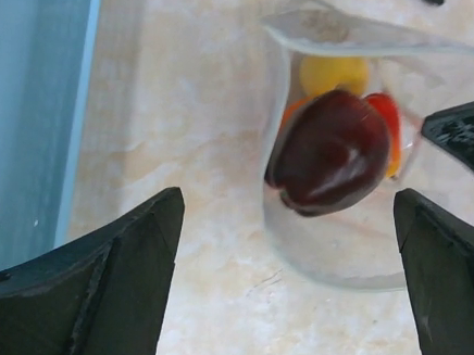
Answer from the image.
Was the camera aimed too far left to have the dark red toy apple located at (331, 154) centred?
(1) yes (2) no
(1) yes
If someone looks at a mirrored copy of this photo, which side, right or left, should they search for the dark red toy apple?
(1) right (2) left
(2) left
